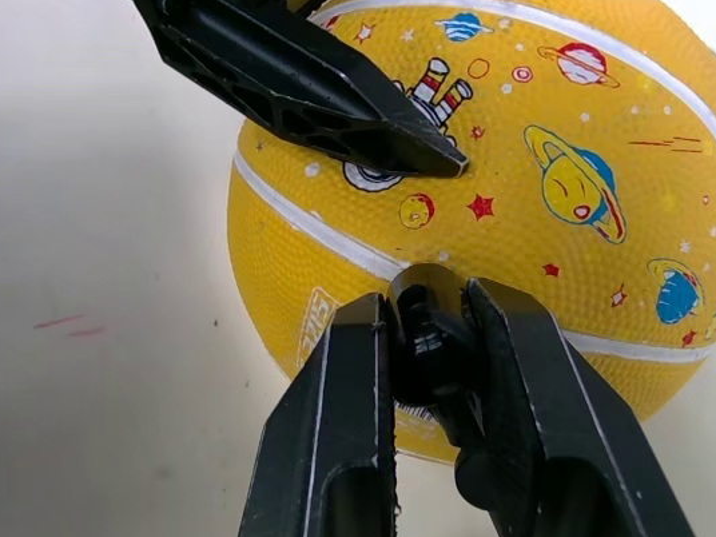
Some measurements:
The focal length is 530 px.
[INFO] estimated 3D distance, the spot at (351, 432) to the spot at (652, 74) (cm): 10.8
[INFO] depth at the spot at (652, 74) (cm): 11.7
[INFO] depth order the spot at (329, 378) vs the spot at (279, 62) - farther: spot at (279, 62)
